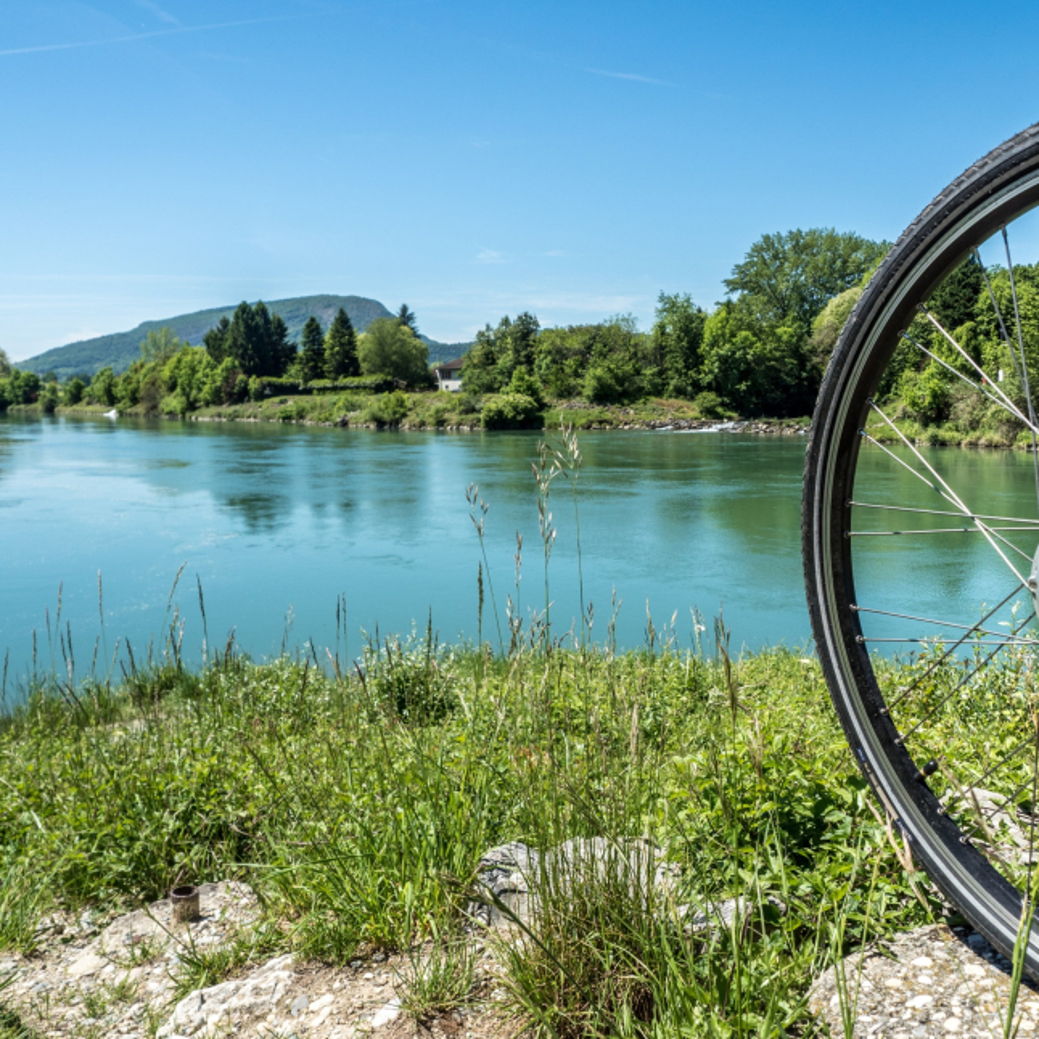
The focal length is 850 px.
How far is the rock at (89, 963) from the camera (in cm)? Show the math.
Edge pixels: (69, 976), (102, 956)
Real size ~ 9.1 cm
Apparent size = sqrt((102 - 69)**2 + (976 - 956)**2) = 39 px
Distance from the camera = focal length * real size / apparent size = 850 * 9.1 / 39 = 198.3 cm
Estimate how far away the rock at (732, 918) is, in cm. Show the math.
Edge pixels: (682, 921), (787, 908)
Real size ~ 19.4 cm
Apparent size = sqrt((787 - 682)**2 + (921 - 908)**2) = 106 px
Distance from the camera = focal length * real size / apparent size = 850 * 19.4 / 106 = 155.6 cm
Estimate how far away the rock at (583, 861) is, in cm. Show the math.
Edge pixels: (470, 911), (675, 866)
Real size ~ 38.9 cm
Apparent size = sqrt((675 - 470)**2 + (911 - 866)**2) = 210 px
Distance from the camera = focal length * real size / apparent size = 850 * 38.9 / 210 = 157.5 cm
